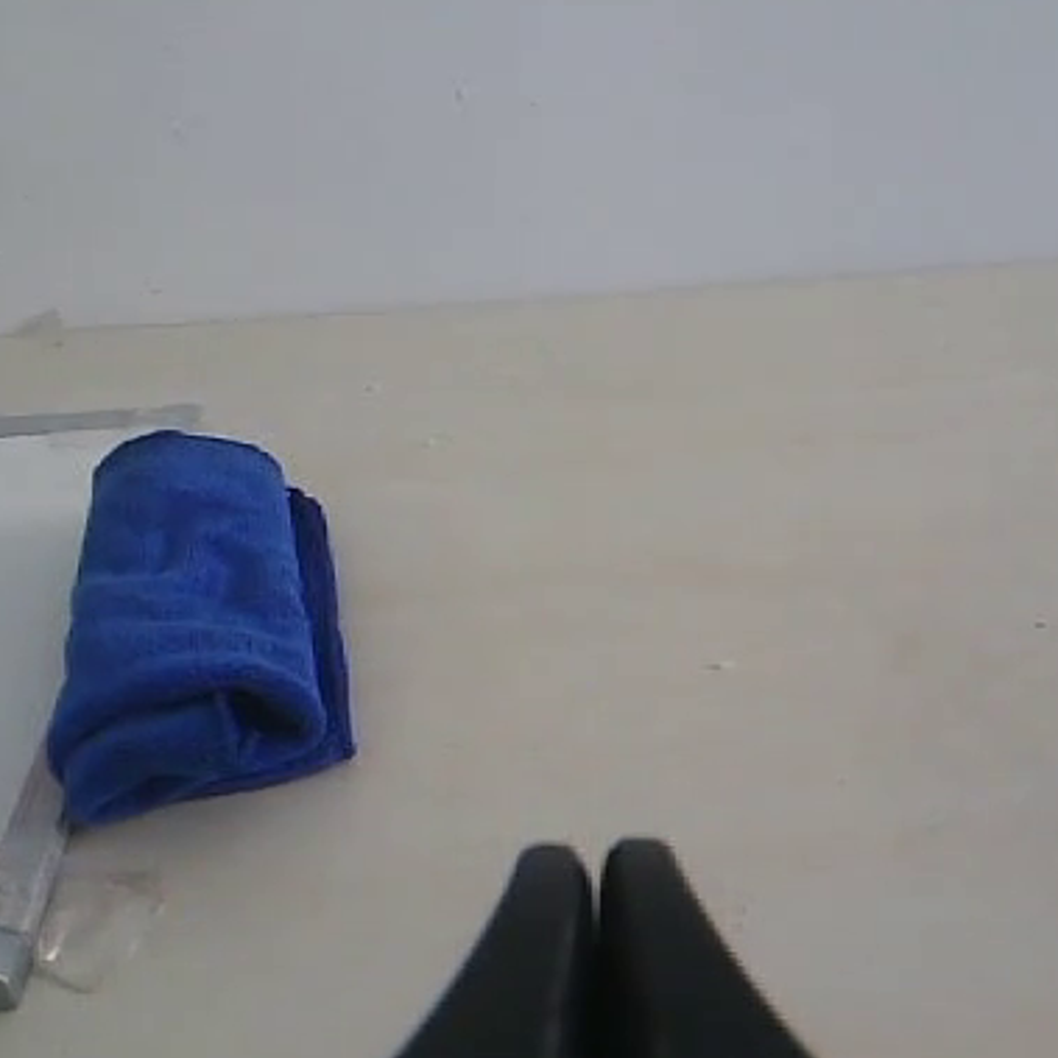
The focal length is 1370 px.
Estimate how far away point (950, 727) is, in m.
0.41
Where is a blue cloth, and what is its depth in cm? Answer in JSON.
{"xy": [202, 660], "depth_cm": 38.4}
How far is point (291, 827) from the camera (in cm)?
38.9
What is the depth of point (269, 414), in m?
0.60
